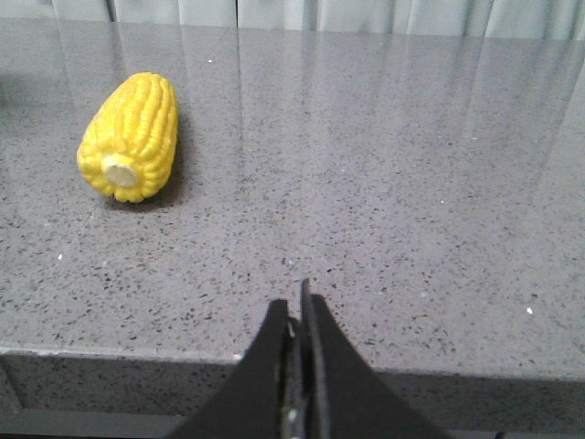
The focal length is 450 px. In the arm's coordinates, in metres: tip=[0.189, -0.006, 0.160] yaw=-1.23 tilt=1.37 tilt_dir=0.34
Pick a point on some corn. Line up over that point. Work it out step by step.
Corn: pixel (131, 136)
Spot straight below the gripper: below the image
Gap right in the image ~ -0.092 m
Gap up in the image ~ 0.151 m
Image right, in the arm's axes = (cos(yaw), sin(yaw)) = (cos(-1.23), sin(-1.23)) = (0.334, -0.942)
Image up, in the arm's axes = (-sin(yaw), cos(yaw)) = (0.942, 0.334)
Move = gap right * image right + gap up * image up = -0.092 * (0.334, -0.942) + 0.151 * (0.942, 0.334) = (0.112, 0.137) m
Target = tip + move = (0.189, -0.006) + (0.112, 0.137) = (0.301, 0.131) m
Length of the move = sqrt(0.112**2 + 0.137**2) = 0.177 m
Already lined up (within 0.02 m)? 0.177 >= 0.02, so no
